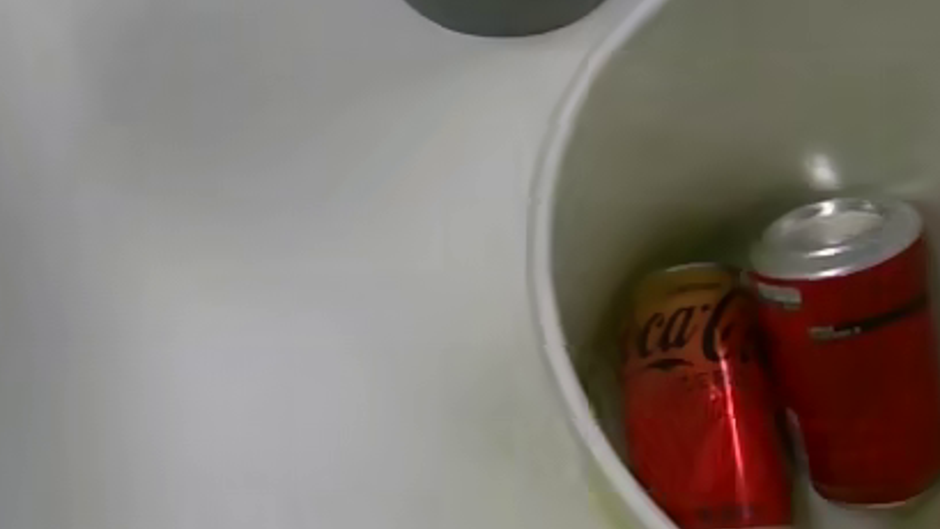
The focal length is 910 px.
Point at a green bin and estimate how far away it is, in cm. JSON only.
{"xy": [635, 104], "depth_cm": 27.5}
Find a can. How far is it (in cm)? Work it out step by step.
Pixel: (856, 355)
Endpoints: (823, 200), (896, 504)
Apparent span = √((896 - 823)² + (504 - 200)²) = 313 px
Actual span ≈ 13.2 cm
Distance = focal length × actual span / apparent span = 910 × 13.2 / 313 = 38.4 cm
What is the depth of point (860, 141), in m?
0.336
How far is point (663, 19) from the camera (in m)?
0.248
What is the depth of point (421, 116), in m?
0.510
